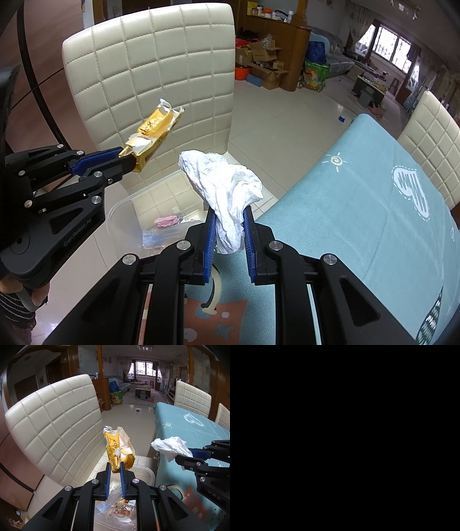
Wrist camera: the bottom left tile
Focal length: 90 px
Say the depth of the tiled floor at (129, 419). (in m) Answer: Around 1.778 metres.
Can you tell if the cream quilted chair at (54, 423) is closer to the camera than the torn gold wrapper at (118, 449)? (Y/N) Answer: N
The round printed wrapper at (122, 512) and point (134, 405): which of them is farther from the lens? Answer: It would be point (134, 405).
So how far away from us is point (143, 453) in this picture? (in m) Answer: 1.152 metres or so.
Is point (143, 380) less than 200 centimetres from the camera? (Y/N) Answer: N
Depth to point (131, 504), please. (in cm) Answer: It's 31.5 centimetres away.
